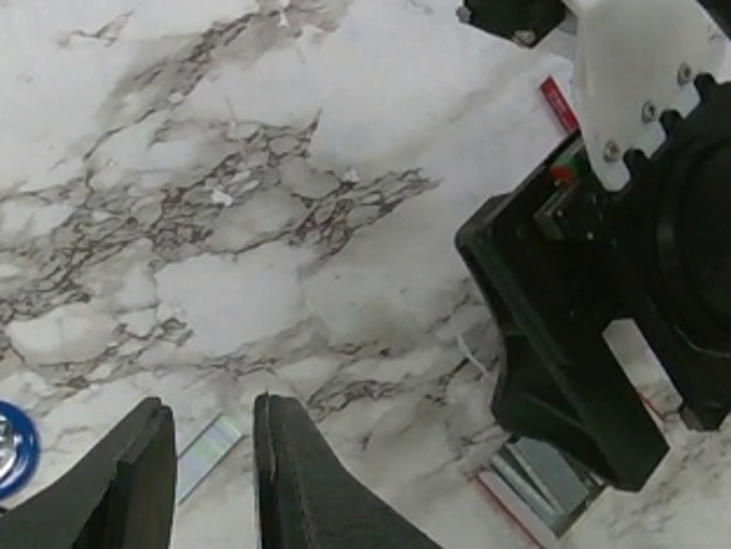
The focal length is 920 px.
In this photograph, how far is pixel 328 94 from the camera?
0.392m

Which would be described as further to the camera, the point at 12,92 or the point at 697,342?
the point at 12,92

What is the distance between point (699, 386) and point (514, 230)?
0.071 meters

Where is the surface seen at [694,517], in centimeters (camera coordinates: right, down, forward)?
(13.1, 9.8, 38.1)

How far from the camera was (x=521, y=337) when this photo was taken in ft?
0.984

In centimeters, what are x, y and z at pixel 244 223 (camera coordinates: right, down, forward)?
(-4.9, -2.1, 36.8)

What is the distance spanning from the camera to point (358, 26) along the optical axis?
40.5cm

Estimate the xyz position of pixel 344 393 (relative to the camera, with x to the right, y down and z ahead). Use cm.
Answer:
(-0.9, 4.7, 35.9)

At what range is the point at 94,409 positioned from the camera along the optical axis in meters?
0.333

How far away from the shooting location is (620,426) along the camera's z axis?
285 mm

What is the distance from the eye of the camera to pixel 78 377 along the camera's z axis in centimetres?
33.5

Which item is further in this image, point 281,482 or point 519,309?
point 519,309

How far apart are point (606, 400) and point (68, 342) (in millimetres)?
192

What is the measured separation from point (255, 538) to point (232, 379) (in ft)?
0.197

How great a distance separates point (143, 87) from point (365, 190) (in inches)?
3.98

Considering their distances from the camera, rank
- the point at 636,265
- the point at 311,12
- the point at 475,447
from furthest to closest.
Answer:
the point at 311,12 > the point at 475,447 > the point at 636,265

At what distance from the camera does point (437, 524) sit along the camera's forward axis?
0.354 metres

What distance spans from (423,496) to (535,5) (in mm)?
189

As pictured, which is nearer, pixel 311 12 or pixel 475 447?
pixel 475 447

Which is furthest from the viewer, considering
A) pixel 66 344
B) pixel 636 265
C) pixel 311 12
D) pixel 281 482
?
pixel 311 12

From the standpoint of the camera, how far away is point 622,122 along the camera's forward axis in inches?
10.29

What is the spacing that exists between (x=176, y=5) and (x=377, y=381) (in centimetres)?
18.0

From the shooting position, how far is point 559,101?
16.15 inches
